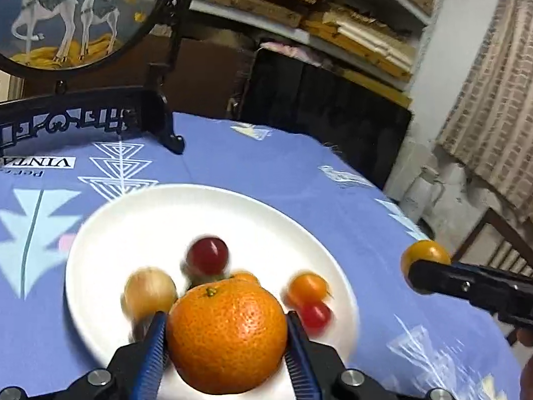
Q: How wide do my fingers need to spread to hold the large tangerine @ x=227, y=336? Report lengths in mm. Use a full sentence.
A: The span of the large tangerine @ x=227, y=336 from edge to edge is 43 millimeters.
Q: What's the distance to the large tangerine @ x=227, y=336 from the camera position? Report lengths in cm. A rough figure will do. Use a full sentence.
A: The distance from the camera to the large tangerine @ x=227, y=336 is 10 centimeters.
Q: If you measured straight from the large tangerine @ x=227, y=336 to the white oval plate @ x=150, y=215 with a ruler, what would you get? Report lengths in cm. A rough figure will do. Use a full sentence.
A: The distance from the large tangerine @ x=227, y=336 to the white oval plate @ x=150, y=215 is 24 centimeters.
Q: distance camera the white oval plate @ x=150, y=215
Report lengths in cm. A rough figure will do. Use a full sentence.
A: The camera sees the white oval plate @ x=150, y=215 at a depth of 31 centimeters.
